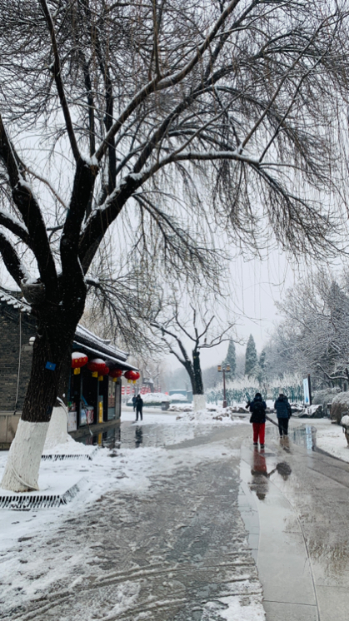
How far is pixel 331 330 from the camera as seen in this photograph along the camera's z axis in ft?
72.2

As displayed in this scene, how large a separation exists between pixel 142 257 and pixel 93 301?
569 centimetres

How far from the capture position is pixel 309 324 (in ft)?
80.4

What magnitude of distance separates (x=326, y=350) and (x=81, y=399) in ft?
48.5

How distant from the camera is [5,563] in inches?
160

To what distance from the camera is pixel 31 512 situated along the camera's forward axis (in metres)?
5.87

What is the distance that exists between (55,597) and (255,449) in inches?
366

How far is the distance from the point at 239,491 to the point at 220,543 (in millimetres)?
2512

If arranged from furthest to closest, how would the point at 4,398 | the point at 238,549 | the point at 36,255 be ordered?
1. the point at 4,398
2. the point at 36,255
3. the point at 238,549

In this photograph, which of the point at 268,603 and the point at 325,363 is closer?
the point at 268,603

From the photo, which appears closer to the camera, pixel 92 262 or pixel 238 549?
pixel 238 549

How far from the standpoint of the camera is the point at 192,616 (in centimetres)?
311

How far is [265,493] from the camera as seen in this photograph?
6.91m

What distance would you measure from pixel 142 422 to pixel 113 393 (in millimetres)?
2386

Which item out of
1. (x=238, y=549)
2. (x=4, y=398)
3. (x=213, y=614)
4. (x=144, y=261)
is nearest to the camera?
(x=213, y=614)

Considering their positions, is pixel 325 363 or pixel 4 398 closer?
pixel 4 398

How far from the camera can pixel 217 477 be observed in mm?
8133

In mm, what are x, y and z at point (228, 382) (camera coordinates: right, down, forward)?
(8257, 10988, 64438)

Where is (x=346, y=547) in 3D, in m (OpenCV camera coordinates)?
(1.81, 2.50, 4.46)

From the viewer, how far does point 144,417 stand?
28.7 m

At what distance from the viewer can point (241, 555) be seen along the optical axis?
14.1 feet

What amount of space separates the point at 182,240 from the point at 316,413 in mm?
20064

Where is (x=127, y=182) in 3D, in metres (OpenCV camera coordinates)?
(-0.74, -2.02, 6.68)
